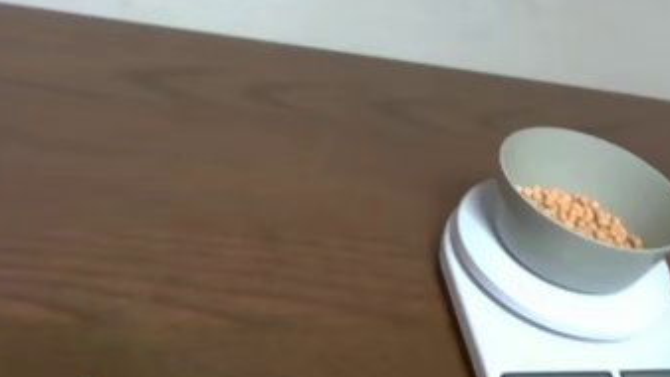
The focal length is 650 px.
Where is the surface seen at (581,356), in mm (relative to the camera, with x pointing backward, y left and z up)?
(-332, -134, -91)

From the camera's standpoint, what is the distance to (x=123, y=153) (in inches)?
17.55

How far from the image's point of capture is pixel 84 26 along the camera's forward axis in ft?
1.89

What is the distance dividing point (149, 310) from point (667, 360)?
11.12 inches

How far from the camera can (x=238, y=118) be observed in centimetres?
50.6

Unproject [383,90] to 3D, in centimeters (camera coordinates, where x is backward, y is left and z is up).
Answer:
(-58.9, -4.6, 8.9)

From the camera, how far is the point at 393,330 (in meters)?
0.36

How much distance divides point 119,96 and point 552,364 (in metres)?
0.36

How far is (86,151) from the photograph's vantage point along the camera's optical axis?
17.37 inches

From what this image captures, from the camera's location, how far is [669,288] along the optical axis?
371mm

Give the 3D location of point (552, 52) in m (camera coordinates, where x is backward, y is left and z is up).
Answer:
(-0.665, -0.231, 0.145)

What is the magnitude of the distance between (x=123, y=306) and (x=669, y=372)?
292 mm

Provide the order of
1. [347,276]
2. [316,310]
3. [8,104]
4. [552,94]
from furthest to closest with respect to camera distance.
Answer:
[552,94]
[8,104]
[347,276]
[316,310]

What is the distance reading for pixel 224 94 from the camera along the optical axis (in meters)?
0.53

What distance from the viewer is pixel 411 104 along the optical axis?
1.896ft

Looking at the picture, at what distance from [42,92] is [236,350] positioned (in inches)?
10.47

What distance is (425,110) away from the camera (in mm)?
572

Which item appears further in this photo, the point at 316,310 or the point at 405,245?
the point at 405,245

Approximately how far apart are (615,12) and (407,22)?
0.734ft

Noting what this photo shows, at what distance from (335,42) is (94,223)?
32.6cm

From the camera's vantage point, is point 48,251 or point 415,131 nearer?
point 48,251

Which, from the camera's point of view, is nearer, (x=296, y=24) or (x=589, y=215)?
(x=589, y=215)

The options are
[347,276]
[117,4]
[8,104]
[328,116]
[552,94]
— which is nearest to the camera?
[347,276]
